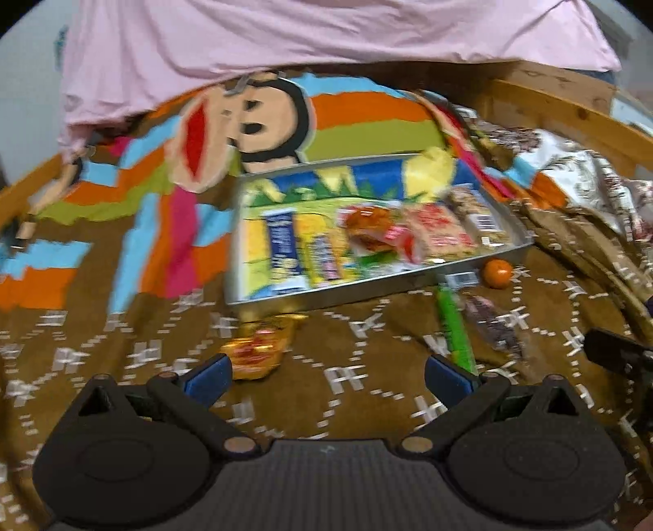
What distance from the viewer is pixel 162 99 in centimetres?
53.6

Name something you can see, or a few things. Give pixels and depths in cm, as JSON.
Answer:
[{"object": "green stick packet", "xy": [453, 327], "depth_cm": 24.7}, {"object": "pink sheet", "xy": [327, 41], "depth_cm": 49.3}, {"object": "metal tray", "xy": [367, 288], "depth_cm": 28.5}, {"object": "gold-orange wrapper", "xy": [259, 347], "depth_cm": 24.7}, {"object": "small orange ball", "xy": [497, 274], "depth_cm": 27.3}, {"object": "blanket", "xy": [367, 388], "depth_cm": 21.7}]

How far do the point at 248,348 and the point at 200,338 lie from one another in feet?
0.15

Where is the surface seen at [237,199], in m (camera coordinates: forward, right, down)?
(0.395, -0.128, -0.117)

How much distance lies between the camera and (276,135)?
0.47 m

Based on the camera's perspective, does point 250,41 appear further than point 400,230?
Yes

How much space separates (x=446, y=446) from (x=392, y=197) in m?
0.40

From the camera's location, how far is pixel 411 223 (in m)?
0.33

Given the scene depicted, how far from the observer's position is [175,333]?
0.26 metres

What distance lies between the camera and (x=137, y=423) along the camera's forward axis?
0.189ft

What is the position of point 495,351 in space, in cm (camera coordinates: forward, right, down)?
(22.3, 14.0, 5.7)

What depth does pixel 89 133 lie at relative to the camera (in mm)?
492

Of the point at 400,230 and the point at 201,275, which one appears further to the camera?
the point at 201,275

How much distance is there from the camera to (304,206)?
41.2 centimetres

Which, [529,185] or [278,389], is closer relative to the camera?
[278,389]

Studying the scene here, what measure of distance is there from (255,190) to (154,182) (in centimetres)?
16.1

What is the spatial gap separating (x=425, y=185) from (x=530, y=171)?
0.18m

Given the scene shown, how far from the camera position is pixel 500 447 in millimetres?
52
